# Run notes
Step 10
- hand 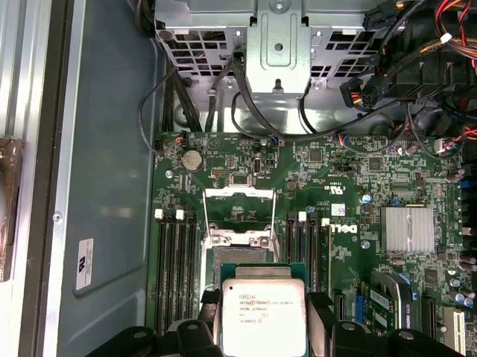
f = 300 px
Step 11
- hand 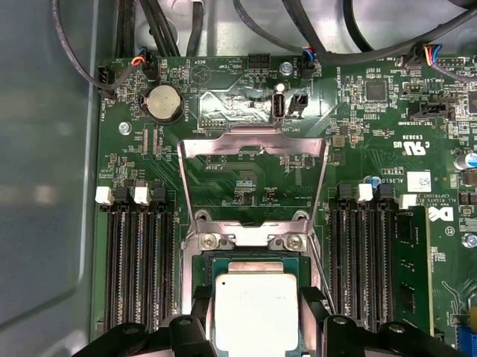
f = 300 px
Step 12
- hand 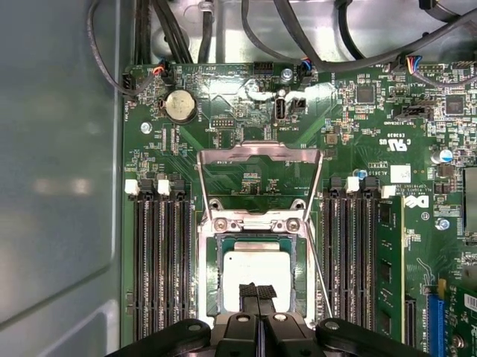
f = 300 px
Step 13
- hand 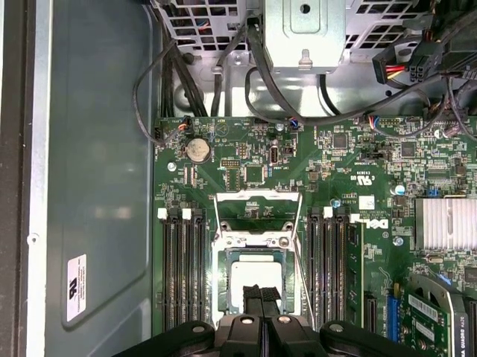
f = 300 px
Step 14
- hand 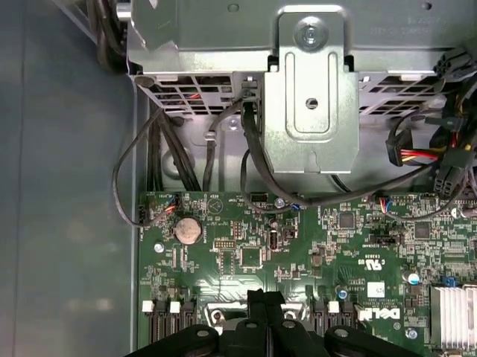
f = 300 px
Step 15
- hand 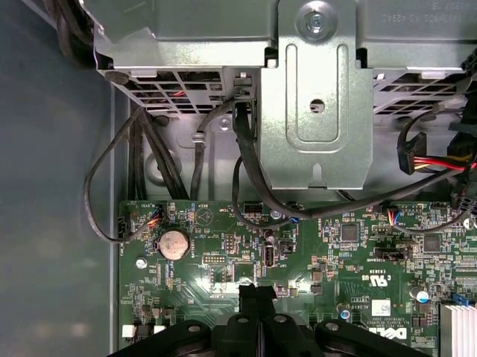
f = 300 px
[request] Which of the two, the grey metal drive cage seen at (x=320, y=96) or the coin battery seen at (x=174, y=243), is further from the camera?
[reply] the coin battery
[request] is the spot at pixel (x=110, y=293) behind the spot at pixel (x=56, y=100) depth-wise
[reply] yes
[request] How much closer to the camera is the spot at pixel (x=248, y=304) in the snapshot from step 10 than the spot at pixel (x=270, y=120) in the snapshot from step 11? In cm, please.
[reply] 3.4 centimetres
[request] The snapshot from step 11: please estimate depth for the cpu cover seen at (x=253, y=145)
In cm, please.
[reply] 17.0 centimetres
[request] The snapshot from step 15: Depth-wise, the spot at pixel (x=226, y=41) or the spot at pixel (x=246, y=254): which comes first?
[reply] the spot at pixel (x=226, y=41)
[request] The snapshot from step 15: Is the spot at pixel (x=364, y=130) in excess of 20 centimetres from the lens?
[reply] no
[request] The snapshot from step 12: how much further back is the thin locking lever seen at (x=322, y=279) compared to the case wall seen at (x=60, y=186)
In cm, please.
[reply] 5.2 centimetres
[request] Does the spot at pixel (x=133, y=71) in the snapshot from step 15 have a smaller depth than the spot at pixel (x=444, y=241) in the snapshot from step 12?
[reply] yes
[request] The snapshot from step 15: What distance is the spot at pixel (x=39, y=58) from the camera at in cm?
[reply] 13.0 centimetres
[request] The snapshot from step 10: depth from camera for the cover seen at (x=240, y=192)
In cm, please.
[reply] 29.4 centimetres
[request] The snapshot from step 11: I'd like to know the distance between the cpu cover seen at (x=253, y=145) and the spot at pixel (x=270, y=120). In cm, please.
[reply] 1.8 centimetres
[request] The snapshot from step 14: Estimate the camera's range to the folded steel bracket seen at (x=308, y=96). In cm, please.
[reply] 15.0 centimetres
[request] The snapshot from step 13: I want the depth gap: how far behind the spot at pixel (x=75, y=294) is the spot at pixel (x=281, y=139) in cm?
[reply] 10.8 centimetres
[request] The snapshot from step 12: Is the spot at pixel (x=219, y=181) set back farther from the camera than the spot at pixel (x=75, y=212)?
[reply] yes
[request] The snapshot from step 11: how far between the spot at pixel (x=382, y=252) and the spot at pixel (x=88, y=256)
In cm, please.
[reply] 16.2 centimetres
